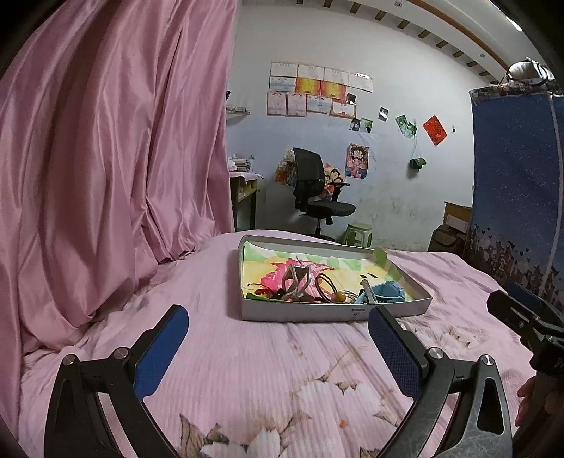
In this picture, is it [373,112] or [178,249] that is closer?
[178,249]

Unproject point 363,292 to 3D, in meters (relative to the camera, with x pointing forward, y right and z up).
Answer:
(0.335, 0.141, -0.077)

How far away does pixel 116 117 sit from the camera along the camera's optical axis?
14.27 inches

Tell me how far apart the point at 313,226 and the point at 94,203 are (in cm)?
214.1

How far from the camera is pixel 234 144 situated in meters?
2.038

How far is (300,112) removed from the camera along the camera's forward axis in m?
1.932

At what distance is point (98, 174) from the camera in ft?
0.891

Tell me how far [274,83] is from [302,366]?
8.062ft

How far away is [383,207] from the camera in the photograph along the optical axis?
7.278 feet

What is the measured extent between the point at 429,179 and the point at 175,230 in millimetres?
2699

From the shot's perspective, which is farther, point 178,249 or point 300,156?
point 300,156

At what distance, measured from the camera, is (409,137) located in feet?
6.412

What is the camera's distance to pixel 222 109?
3.334 feet

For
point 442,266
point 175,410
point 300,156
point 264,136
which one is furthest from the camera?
point 264,136

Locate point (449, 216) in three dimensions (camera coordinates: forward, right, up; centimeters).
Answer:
(140.3, 144.1, 24.5)

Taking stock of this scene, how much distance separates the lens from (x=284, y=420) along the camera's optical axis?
0.412 feet

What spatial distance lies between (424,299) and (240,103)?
2.334 metres

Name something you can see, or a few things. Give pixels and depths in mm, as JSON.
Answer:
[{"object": "shallow grey cardboard box", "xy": [302, 313], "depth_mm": 273}, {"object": "green stool", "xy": [358, 234], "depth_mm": 2094}, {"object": "pink curtain", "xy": [105, 158], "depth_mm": 283}, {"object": "black office chair", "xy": [317, 186], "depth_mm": 1869}, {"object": "light blue watch", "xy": [387, 292], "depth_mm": 345}, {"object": "yellow bead", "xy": [340, 297], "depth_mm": 317}]
